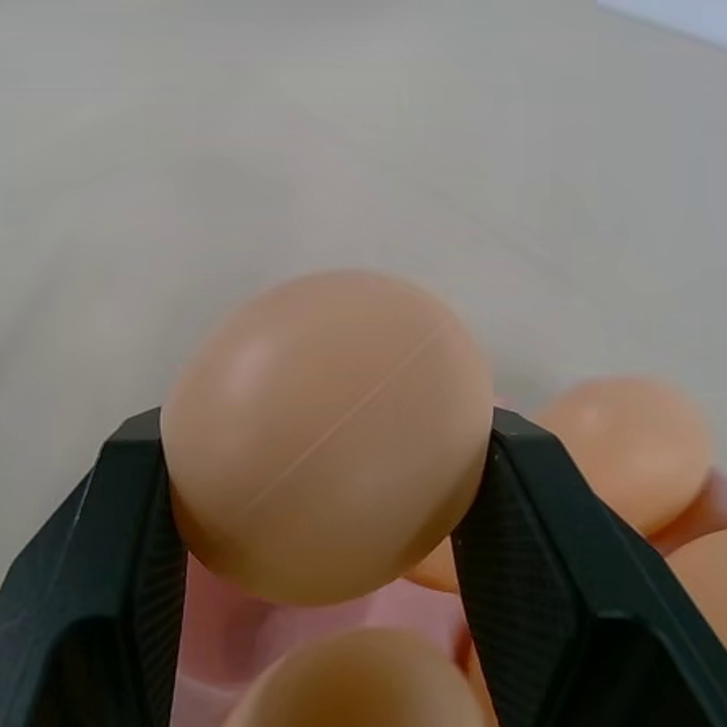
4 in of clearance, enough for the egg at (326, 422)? Yes
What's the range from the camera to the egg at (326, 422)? 2.8 in
